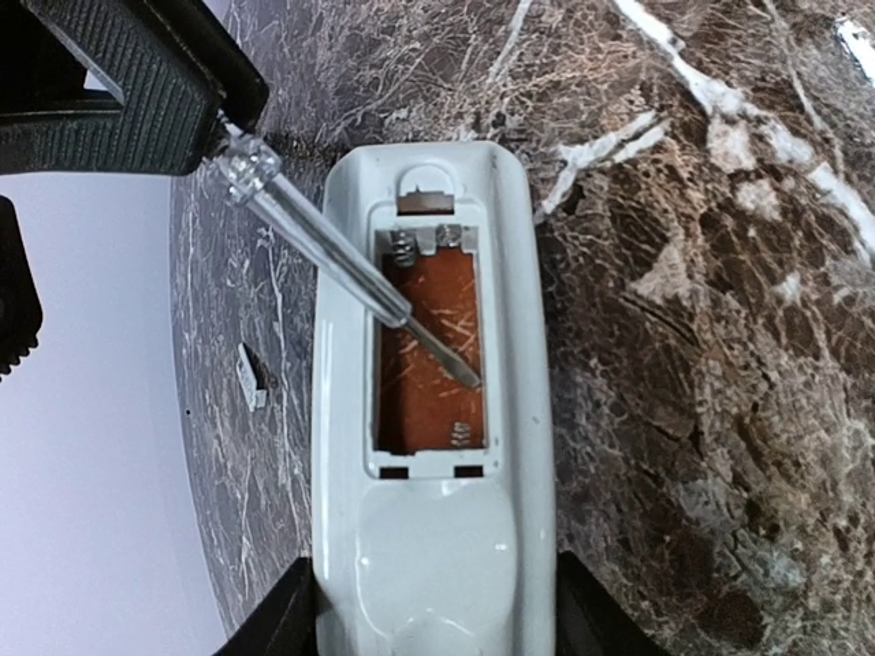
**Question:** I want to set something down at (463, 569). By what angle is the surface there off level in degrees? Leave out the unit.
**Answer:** 50

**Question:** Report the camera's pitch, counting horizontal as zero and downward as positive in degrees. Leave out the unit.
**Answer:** 42

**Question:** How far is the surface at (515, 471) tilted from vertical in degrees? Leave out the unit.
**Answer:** 10

